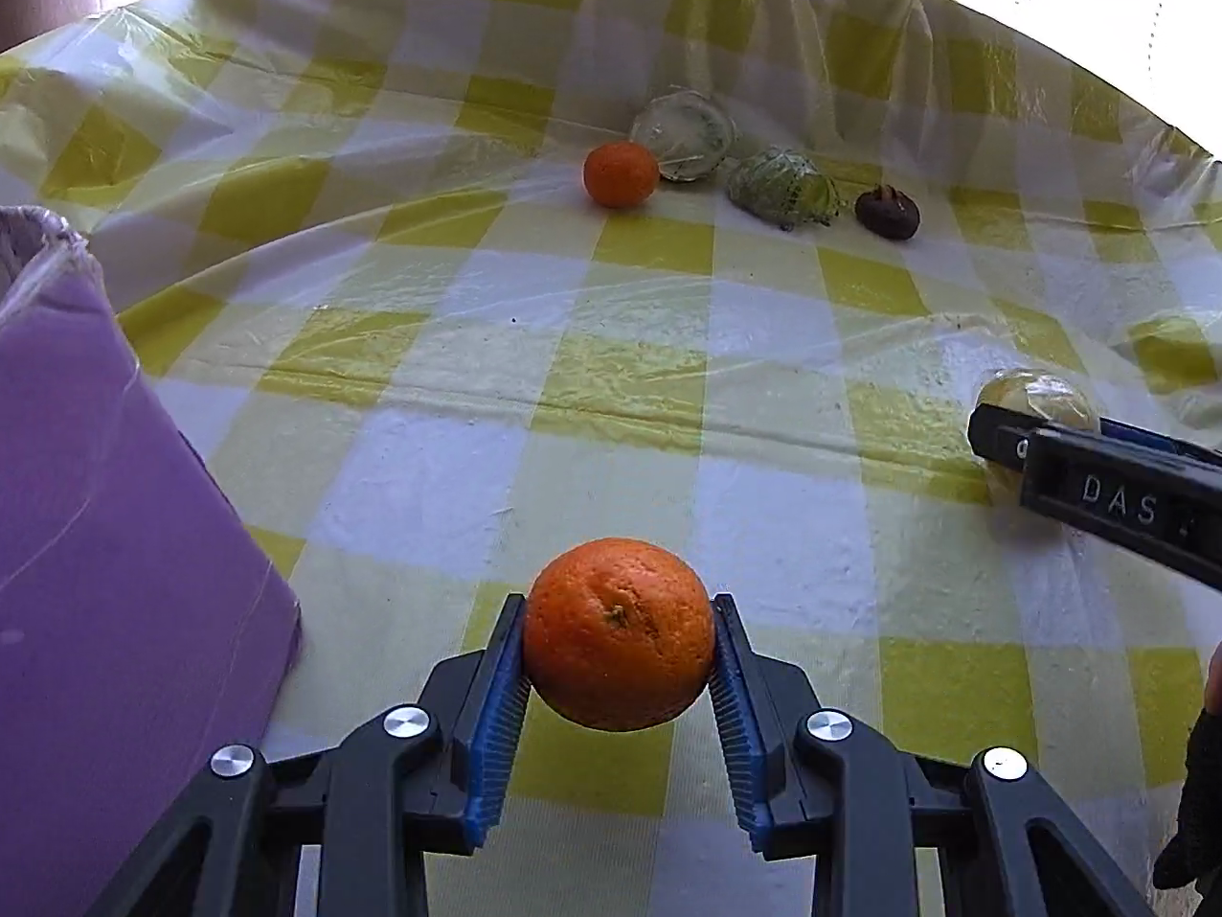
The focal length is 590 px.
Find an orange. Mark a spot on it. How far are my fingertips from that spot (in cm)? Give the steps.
Where the fingertips would meet: pixel (621, 623), depth ≈ 13.1 cm
Orange: pixel (621, 617), depth ≈ 9.4 cm
Forward = object depth − fingertip depth = 9.4 − 13.1 = -3.7 cm
Right of the fingertips ≈ 0.0 cm
Down from the fingertips ≈ -1.1 cm
Straight-line distance = √(forward² + right² + down²) = √((-3.7)² + 0.0² + (-1.1)²) = 3.9 cm
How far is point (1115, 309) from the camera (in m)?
0.280
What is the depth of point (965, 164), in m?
0.326
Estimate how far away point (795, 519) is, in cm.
17.9
